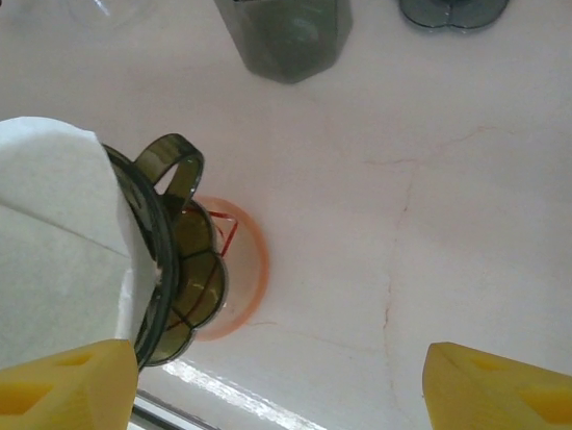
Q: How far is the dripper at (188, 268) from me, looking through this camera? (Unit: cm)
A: 21.5
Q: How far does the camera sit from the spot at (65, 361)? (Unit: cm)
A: 7.7
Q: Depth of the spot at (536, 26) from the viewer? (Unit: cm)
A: 29.1
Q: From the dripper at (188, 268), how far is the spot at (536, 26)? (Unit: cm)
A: 29.0
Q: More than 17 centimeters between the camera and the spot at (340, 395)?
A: yes
